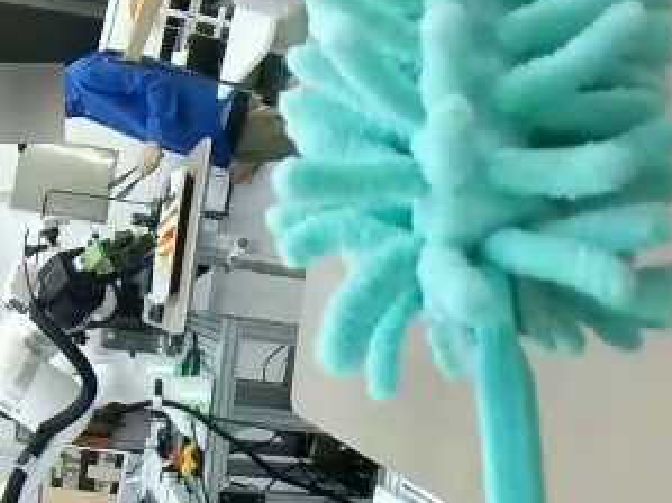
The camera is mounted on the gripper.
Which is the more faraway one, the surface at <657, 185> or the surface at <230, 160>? surface at <230, 160>
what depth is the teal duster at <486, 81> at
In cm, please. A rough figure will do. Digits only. 12
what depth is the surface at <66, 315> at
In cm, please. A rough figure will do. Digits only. 106
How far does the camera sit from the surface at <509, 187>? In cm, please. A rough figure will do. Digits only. 12
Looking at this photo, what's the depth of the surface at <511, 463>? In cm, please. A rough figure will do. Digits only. 12
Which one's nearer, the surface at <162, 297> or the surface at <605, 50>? surface at <605, 50>
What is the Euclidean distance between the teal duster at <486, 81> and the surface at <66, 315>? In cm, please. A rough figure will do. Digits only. 102
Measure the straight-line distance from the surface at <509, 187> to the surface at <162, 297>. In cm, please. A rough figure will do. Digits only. 253
